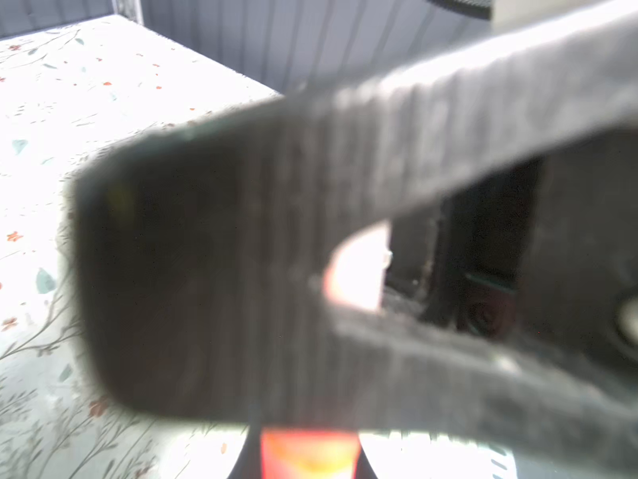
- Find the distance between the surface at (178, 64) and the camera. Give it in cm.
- About 50.3 centimetres.
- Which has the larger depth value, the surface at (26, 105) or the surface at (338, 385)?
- The surface at (26, 105).
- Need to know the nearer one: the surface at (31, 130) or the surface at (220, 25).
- The surface at (31, 130).
